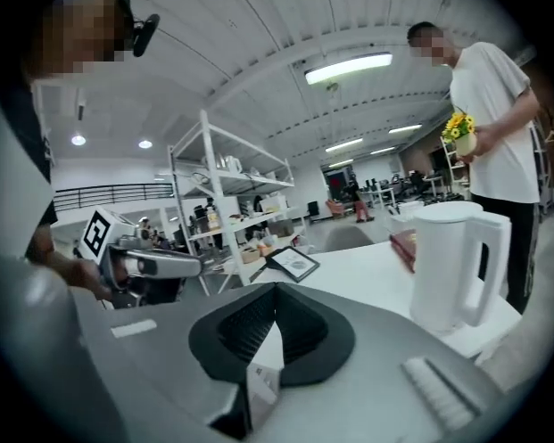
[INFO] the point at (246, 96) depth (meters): 1.62
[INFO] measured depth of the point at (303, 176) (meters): 5.48
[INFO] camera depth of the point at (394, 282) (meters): 0.31
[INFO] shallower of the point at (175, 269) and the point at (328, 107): point at (175, 269)
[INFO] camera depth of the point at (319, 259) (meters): 0.66
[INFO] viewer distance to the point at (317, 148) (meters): 4.56
